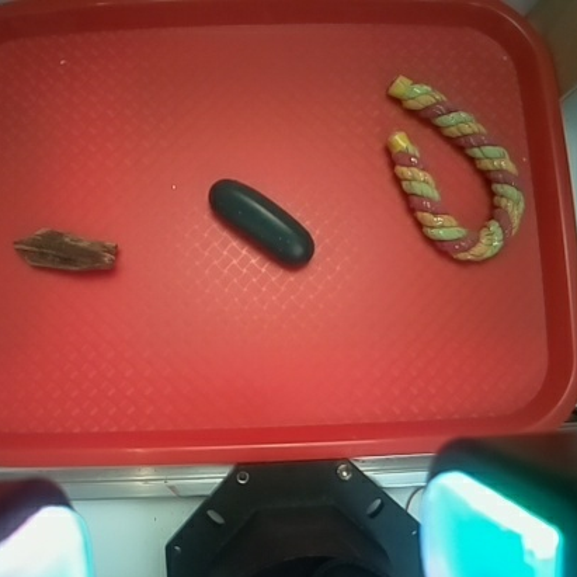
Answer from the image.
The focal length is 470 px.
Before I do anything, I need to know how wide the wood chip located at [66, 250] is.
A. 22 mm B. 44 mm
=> A
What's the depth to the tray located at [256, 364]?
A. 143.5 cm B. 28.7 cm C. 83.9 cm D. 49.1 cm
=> B
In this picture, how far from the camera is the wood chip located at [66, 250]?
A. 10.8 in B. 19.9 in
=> A
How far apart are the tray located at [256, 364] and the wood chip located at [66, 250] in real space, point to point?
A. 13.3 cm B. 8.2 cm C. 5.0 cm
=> A
